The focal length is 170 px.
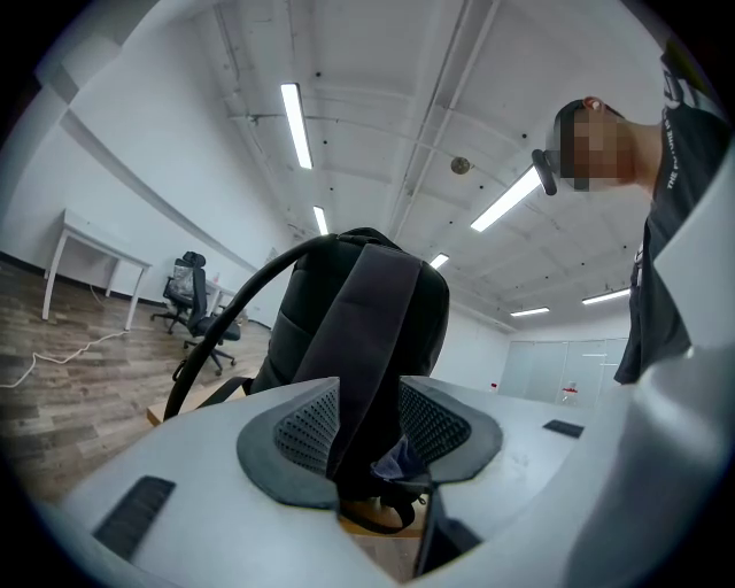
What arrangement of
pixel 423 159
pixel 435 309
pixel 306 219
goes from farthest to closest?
pixel 306 219 → pixel 423 159 → pixel 435 309

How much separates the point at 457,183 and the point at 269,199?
3.974m

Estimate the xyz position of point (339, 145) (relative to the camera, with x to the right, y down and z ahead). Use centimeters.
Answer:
(-47.3, -239.9, 227.9)

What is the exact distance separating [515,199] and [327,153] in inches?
113.52

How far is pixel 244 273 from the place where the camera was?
3722 mm

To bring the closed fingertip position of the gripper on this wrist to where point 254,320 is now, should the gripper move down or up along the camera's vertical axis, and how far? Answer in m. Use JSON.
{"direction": "down", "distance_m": 0.760}

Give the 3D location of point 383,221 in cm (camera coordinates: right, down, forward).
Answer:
(32.5, -166.4, 378.7)

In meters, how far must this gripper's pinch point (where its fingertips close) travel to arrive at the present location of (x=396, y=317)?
0.083

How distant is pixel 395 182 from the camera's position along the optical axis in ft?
8.570

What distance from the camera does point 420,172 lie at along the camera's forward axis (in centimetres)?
240.0

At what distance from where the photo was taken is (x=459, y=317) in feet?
16.915

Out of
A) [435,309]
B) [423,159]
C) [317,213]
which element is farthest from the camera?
[317,213]

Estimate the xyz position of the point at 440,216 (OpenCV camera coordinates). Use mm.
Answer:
(1453, -1572, 3211)

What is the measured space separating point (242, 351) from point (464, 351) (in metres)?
5.699

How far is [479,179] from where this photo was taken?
84.48 inches

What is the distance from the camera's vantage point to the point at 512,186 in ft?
4.362

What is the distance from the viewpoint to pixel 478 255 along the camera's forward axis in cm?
383.6

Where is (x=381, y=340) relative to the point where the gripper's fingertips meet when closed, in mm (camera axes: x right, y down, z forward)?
(6, -5, 67)

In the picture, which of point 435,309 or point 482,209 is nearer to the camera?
point 435,309

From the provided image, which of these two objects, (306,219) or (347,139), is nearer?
(347,139)

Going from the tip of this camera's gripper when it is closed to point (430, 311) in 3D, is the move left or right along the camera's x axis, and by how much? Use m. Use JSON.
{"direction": "right", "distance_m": 0.069}

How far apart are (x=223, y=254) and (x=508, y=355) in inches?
333.77

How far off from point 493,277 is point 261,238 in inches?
250.22

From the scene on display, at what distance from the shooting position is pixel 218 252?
2753 mm

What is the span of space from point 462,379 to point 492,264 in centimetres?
352.5

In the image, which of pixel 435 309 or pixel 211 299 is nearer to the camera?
pixel 435 309

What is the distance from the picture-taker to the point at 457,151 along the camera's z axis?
183.8 centimetres
